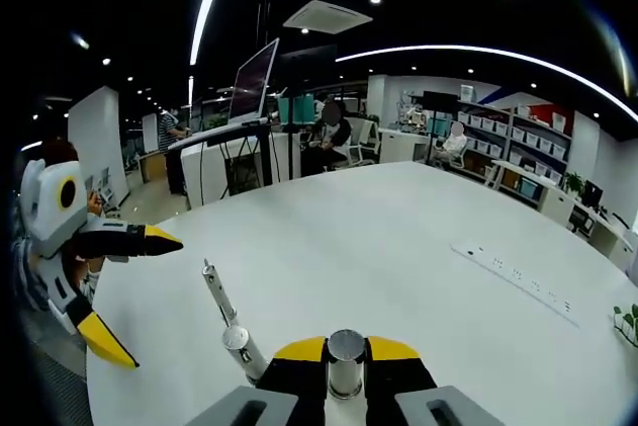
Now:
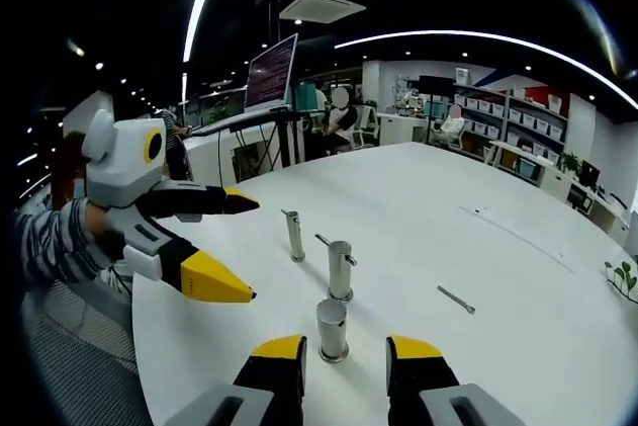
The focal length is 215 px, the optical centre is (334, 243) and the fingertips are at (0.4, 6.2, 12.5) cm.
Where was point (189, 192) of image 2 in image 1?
[111, 234]
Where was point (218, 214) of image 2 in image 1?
[142, 255]
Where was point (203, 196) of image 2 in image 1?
[125, 238]
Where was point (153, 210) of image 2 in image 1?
[80, 254]
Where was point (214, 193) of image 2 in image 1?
[136, 234]
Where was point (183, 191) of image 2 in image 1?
[106, 233]
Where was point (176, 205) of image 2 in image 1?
[98, 249]
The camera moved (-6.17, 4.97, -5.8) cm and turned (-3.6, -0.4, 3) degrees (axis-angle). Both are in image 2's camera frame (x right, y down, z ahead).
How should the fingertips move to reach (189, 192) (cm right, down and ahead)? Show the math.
Same point in image 1: (111, 234)
Lens distortion: too large to triangulate
Depth ≈ 17.9 cm
Right of the camera ≈ -14.9 cm
Down from the camera ≈ -5.2 cm
Offset = (right, down, depth) - fingertips = (-14.9, -5.2, 17.9) - (0.4, 6.2, 12.5) = (-15.3, -11.4, 5.4) cm
Between the fingers? no
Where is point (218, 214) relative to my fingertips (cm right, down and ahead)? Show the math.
Same point in image 1: (142, 255)
Lens distortion: too large to triangulate
Depth ≈ 21.1 cm
Right of the camera ≈ -12.8 cm
Down from the camera ≈ -3.2 cm
Offset = (right, down, depth) - fingertips = (-12.8, -3.2, 21.1) - (0.4, 6.2, 12.5) = (-13.2, -9.4, 8.6) cm
Between the fingers? no
